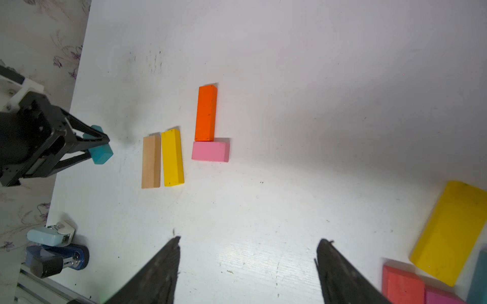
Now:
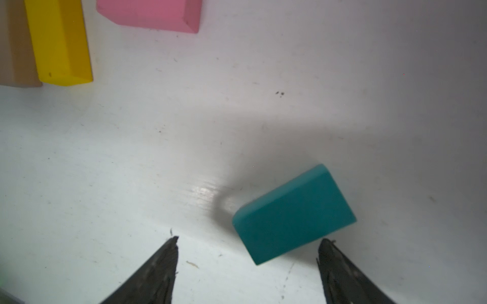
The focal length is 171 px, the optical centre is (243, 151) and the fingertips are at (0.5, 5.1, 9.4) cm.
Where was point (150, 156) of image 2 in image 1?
[208, 215]
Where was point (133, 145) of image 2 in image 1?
[200, 210]
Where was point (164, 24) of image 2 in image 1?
[216, 160]
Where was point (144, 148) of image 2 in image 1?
[205, 211]
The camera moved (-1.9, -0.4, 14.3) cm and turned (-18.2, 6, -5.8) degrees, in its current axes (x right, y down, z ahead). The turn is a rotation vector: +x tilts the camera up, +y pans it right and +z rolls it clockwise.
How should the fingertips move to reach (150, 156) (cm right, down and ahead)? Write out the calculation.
Match in image 1: (208, 215)
Lens distortion: small
Corrected for the turn = (208, 215) rotated by (18.2, -6, 5.8) degrees = (188, 154)
Shift in x = 188 - 150 = 38 px
Pixels from centre = 188 - 243 = -55 px
Depth = (focal length * move right - pixels from centre * move ahead) / shift = (171 * (-1.9) - (-55) * 14.3) / 38 = (-324.9 - (-786.5)) / 38 = 461.6 / 38 = 12.1 cm
Right of the camera = (x - centre x) * depth / focal length = (150 - 243) * 12.1 / 171 = -6.6 cm
Down from the camera = (y - centre y) * depth / focal length = (156 - 151) * 12.1 / 171 = 0.4 cm
From the fingertips = (right, down, depth) - fingertips = (-6.6, 0.4, 12.1) - (0.5, 5.1, 9.4) = (-7.1, -4.7, 2.7) cm
Between the fingers? no
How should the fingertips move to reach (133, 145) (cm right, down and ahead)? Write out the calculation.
Match in image 1: (200, 210)
Lens distortion: small
Corrected for the turn = (200, 210) rotated by (18.2, -6, 5.8) degrees = (180, 149)
Shift in x = 180 - 133 = 47 px
Pixels from centre = 180 - 243 = -63 px
Depth = (focal length * move right - pixels from centre * move ahead) / shift = (171 * (-1.9) - (-63) * 14.3) / 47 = (-324.9 - (-900.9)) / 47 = 576 / 47 = 12.3 cm
Right of the camera = (x - centre x) * depth / focal length = (133 - 243) * 12.3 / 171 = -7.9 cm
Down from the camera = (y - centre y) * depth / focal length = (145 - 151) * 12.3 / 171 = -0.4 cm
From the fingertips = (right, down, depth) - fingertips = (-7.9, -0.4, 12.3) - (0.5, 5.1, 9.4) = (-8.4, -5.5, 2.9) cm
Between the fingers? no
